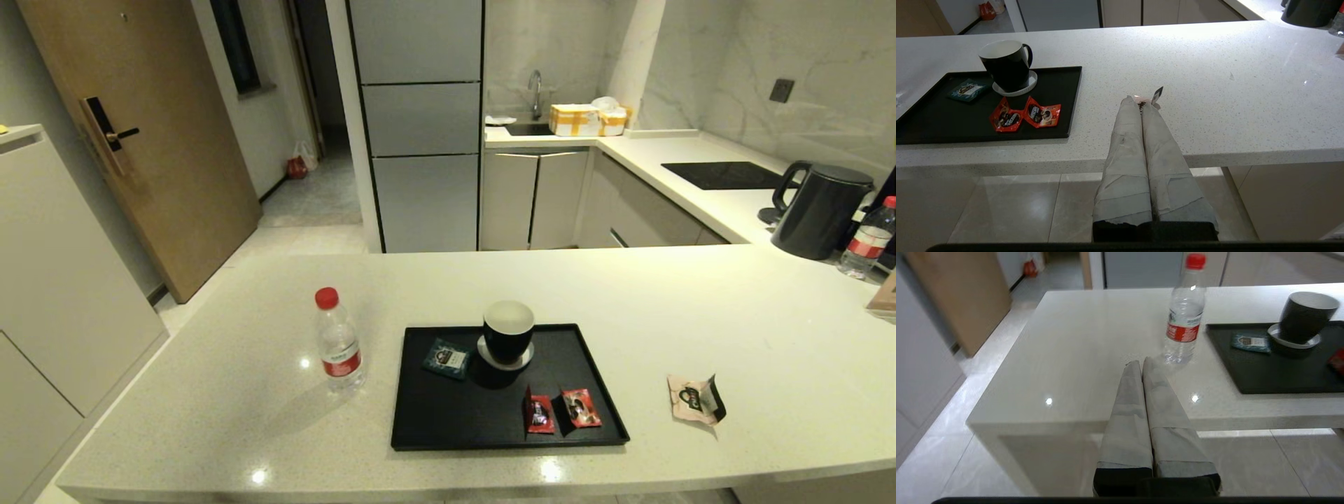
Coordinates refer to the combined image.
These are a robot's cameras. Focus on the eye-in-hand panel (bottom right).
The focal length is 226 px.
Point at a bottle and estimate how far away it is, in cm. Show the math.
Pixel: (1185, 318)
Edges: (1170, 308), (1202, 313)
Apparent size = sqrt((1202 - 1170)^2 + (313 - 308)^2) = 32 px
Physical size ≈ 6.1 cm
Distance = focal length * physical size / apparent size = 226 * 6.1 / 32 = 43.1 cm
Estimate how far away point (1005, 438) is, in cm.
41.9
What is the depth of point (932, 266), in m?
1.559
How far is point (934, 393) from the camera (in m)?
1.482
